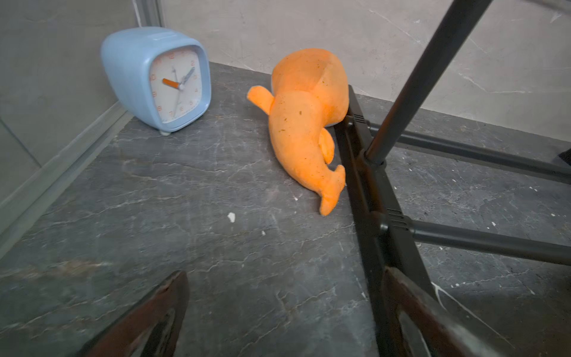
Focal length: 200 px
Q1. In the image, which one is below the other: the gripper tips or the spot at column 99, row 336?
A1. the spot at column 99, row 336

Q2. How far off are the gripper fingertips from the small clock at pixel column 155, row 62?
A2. 22.3 cm

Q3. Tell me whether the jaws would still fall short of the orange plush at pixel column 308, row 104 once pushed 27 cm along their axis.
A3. no

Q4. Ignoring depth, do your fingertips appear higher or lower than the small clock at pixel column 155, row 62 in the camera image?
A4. lower

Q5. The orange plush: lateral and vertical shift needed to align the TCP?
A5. right by 2.7 cm, up by 4.8 cm

